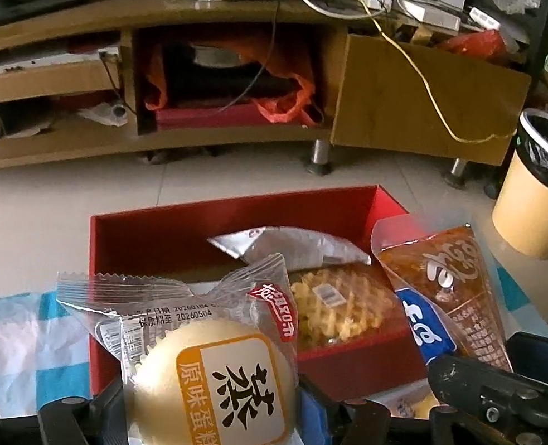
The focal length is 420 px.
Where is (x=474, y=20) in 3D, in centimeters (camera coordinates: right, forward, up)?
(50.7, 87.0, 51.5)

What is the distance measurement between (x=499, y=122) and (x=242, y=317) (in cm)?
88.4

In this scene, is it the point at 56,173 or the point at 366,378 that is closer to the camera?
the point at 366,378

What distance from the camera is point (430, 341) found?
0.465 ft

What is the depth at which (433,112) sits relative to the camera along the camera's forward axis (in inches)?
31.31

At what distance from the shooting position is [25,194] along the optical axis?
84.5cm

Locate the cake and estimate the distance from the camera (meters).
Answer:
(213,405), 0.108 meters

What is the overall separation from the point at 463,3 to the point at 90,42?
0.971m

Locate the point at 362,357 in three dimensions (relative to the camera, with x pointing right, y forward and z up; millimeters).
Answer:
(57, 249, -83)

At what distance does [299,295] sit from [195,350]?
233 mm

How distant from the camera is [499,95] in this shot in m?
0.768

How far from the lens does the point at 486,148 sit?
84.9 centimetres

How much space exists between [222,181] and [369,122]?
344 millimetres

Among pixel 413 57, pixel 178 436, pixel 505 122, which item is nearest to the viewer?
pixel 178 436

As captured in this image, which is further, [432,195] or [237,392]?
[432,195]

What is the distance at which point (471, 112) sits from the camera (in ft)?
2.589

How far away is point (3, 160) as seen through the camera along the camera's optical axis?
0.757 m

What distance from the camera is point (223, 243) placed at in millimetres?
357
